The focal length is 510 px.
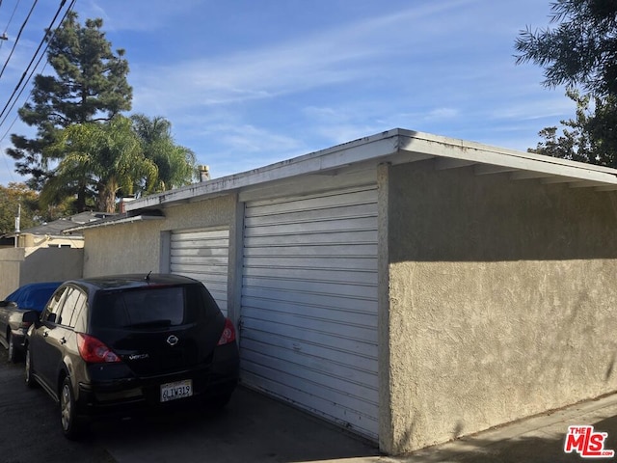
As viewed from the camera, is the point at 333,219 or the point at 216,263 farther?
the point at 216,263

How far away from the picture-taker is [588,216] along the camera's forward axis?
6676 millimetres

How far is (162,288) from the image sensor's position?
554 cm

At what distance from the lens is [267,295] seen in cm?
687

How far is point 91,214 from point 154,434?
1710 cm

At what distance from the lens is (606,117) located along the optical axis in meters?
6.23

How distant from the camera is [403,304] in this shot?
15.8 feet

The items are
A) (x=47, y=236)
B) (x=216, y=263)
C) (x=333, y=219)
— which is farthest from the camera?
(x=47, y=236)

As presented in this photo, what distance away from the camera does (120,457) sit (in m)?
4.75

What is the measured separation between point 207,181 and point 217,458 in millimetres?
3907

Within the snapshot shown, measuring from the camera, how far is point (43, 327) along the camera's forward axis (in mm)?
6484

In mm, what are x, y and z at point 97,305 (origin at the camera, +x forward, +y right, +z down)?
(5176, -2145, 751)

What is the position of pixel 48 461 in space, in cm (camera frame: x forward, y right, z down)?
(474, -242, 215)

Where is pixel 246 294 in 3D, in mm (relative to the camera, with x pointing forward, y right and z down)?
(7344, -899, 912)

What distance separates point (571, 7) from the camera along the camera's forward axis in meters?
5.33

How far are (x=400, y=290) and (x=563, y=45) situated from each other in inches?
124

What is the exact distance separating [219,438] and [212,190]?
338 cm

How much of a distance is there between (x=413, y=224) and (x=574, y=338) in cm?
296

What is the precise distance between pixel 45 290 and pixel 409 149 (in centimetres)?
850

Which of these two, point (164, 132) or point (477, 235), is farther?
point (164, 132)

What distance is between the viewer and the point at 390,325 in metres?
4.72

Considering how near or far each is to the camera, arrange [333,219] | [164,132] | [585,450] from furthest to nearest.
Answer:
[164,132] > [333,219] > [585,450]

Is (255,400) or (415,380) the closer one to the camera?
(415,380)
